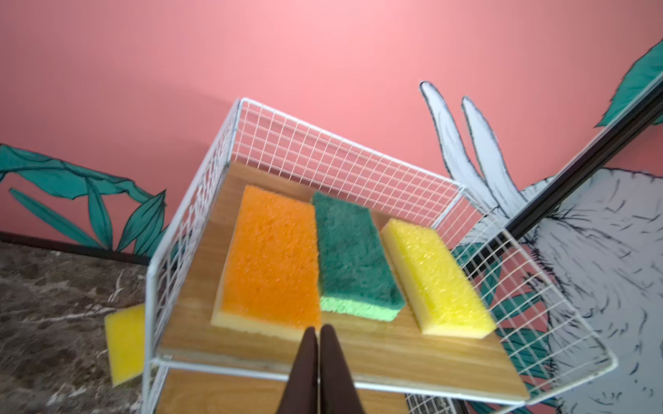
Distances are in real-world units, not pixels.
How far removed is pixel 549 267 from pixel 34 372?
3.327 feet

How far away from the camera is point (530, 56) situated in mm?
474

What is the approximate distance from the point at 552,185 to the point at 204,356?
0.787m

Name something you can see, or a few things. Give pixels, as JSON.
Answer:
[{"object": "wire-grid shelf", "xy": [339, 157]}]

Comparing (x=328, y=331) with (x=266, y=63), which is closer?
(x=328, y=331)

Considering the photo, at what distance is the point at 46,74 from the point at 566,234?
40.74 inches

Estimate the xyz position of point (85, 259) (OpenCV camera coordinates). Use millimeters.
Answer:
(-522, 104, 526)

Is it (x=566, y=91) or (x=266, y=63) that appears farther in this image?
(x=566, y=91)

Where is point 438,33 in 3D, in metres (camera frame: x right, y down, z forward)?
(0.180, -0.274, 0.431)

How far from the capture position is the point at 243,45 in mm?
388

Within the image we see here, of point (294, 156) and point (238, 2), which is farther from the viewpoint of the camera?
point (294, 156)

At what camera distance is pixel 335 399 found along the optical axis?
0.215ft

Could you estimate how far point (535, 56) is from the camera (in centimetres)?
47.5

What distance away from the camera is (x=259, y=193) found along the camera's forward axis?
0.755 feet

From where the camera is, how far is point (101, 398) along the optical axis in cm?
40.8

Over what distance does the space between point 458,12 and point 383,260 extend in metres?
0.416

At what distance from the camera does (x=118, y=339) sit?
450 mm

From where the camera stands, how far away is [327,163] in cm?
54.3
